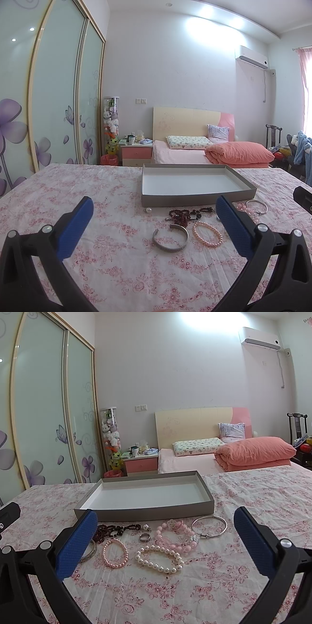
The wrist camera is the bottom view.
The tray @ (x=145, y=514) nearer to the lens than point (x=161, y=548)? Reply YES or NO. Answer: NO
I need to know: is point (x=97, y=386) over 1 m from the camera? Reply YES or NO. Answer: YES
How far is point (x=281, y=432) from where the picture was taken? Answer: 227.3 cm
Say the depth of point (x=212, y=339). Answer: 190.2 cm
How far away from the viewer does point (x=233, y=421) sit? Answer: 220.2 cm
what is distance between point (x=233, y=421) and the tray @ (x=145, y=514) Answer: 234.7 cm
